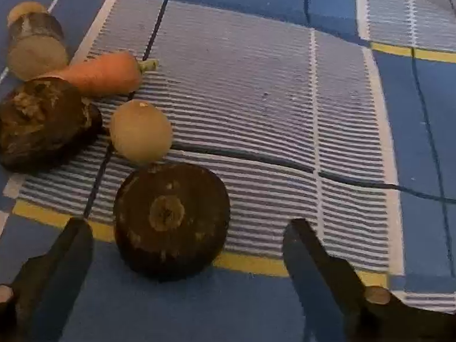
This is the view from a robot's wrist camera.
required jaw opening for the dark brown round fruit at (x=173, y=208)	0.038 metres
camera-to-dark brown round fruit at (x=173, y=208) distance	0.116 metres
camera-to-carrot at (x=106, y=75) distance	0.159 metres
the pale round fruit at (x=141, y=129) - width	0.027 metres
